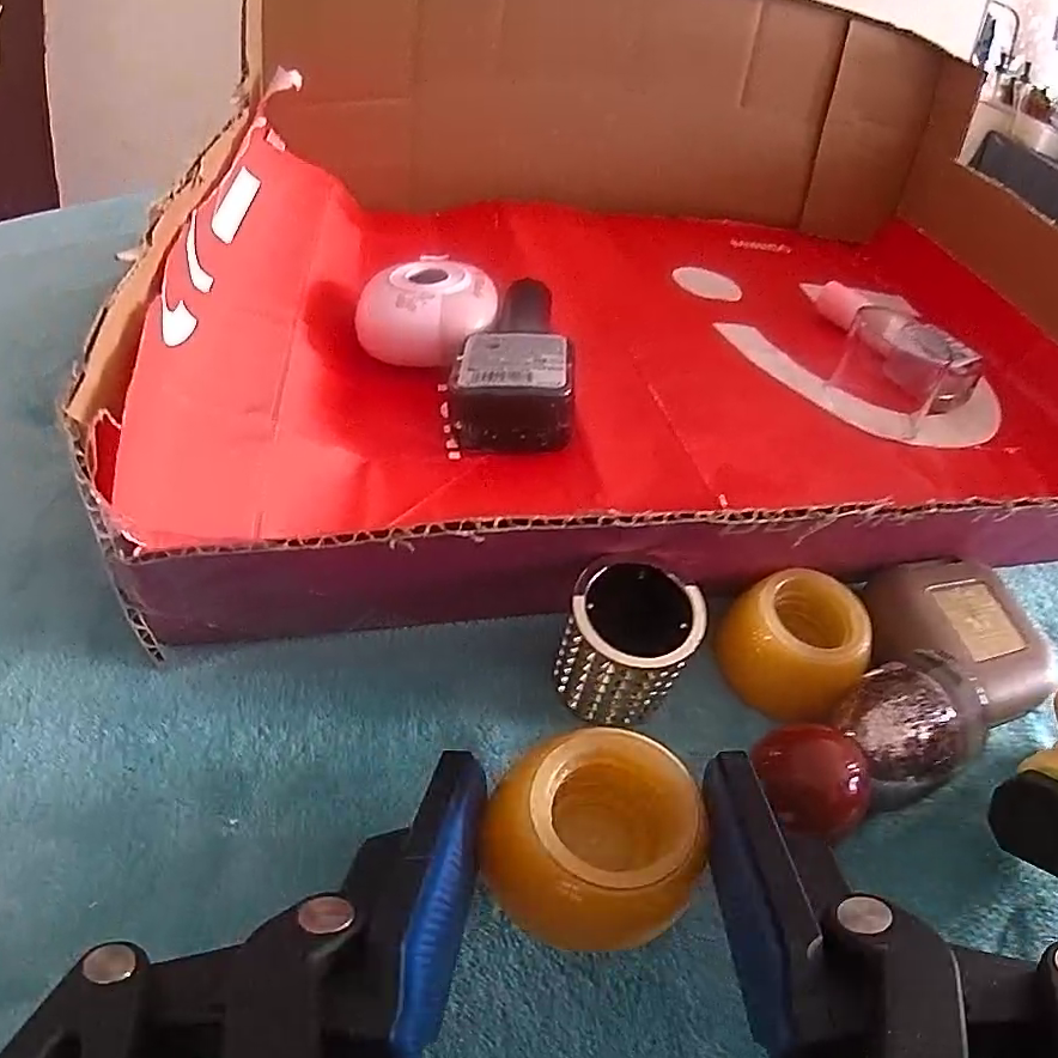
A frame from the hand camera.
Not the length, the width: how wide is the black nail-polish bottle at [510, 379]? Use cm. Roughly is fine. 3 centimeters
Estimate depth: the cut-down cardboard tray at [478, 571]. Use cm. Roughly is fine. 14 centimeters
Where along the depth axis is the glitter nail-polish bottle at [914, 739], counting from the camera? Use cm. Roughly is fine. 14 centimeters
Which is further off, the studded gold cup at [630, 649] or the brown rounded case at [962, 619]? the brown rounded case
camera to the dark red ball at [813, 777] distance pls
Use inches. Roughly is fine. 5 inches
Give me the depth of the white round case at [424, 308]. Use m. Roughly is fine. 0.21 meters
